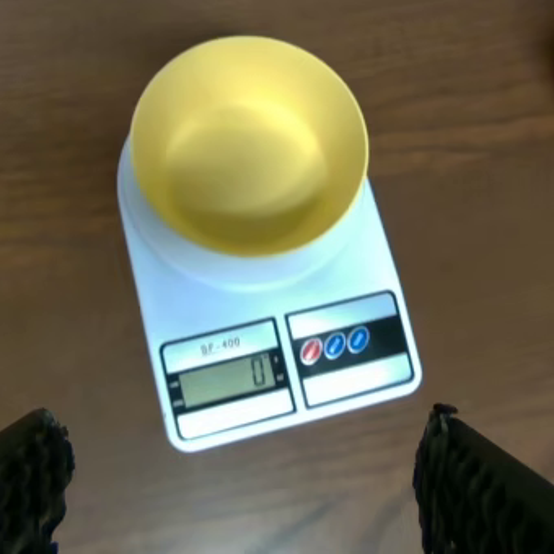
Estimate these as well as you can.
how should the end effector move to reach the yellow bowl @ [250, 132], relative to itself
Answer in cm.
-> Right by 0 centimetres; up by 0 centimetres; forward by 24 centimetres
I need to know whether the display is less than 40 centimetres from the hand's fingertips.
A. Yes
B. No
-> A.
Measure how far the white scale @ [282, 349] is from the gripper's fingertips.
A. 21 centimetres
B. 12 centimetres
-> A.
